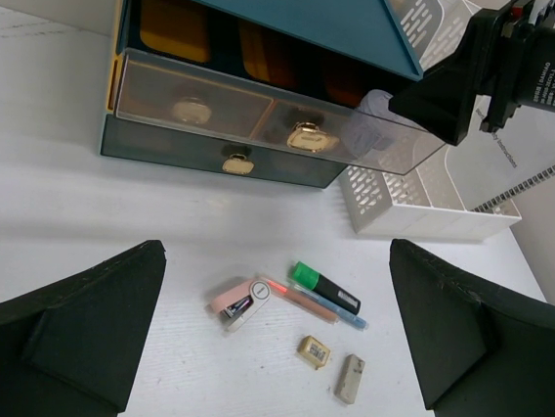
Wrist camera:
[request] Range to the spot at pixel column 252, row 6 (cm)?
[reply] Maybe 34.8 cm.
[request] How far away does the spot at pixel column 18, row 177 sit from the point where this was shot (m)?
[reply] The camera is 0.410 m from the spot at pixel column 18, row 177.
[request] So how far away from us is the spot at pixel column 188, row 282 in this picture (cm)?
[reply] Maybe 43.6 cm.
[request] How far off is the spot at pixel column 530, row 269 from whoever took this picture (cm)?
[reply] About 77.4 cm.
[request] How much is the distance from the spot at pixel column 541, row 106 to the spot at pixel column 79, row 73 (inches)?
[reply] 20.7 in or so.
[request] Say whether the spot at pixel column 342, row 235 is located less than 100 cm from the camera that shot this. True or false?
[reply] True
